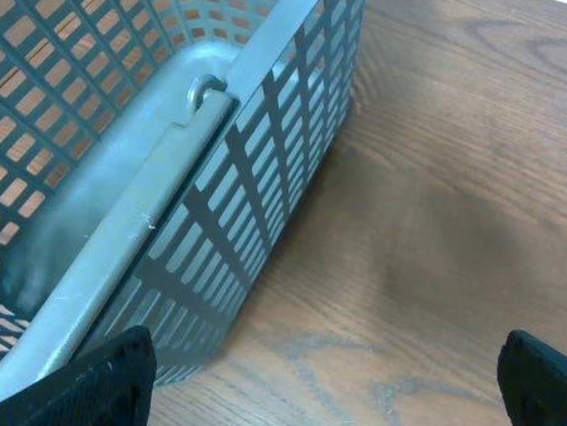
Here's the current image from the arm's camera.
### the depth at the spot at 527,34?
19.3 inches.

### Find which of the spot at 438,383 and the spot at 93,81 lies farther from the camera.
The spot at 93,81 is more distant.

### For the spot at 6,308 and the spot at 233,215, how much farther from the camera is the first?
6.7 inches more distance.

### When you look at this photo, can you tell me which of the two, the spot at 264,386 or the spot at 136,361, is positioned farther away from the camera that took it?
Farther: the spot at 264,386

### how far away is the spot at 93,81 from the spot at 438,383
It comes to 17.7 inches.

### What's the as-the-crow-flies distance from the spot at 233,215 to the spot at 6,308?
Somewhere around 11.7 inches.

